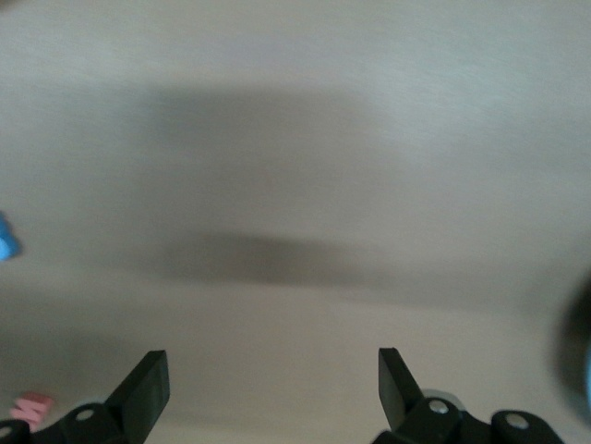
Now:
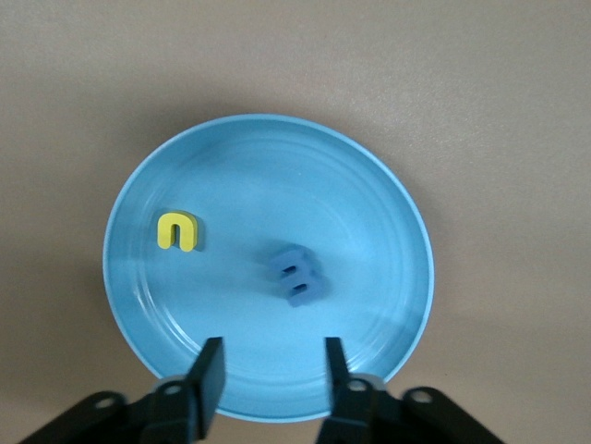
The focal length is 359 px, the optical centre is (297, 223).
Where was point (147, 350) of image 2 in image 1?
out of view
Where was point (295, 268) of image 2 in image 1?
out of view
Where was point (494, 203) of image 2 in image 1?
out of view
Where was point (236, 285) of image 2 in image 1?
out of view
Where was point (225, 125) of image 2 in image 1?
out of view
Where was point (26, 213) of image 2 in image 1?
[467, 330]
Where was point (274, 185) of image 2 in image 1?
out of view
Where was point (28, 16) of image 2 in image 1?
[499, 159]
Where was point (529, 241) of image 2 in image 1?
out of view
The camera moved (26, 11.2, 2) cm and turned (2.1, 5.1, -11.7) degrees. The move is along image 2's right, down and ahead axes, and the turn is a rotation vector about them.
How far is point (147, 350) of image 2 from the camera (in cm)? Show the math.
Match in image 1: out of view, so can't triangulate
Depth ≈ 23.5 cm
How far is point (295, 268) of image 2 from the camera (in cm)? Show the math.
Match in image 1: out of view, so can't triangulate
Depth ≈ 22.4 cm
